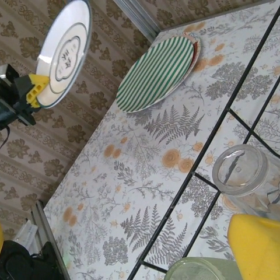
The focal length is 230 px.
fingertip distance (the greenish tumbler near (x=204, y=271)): 5 in
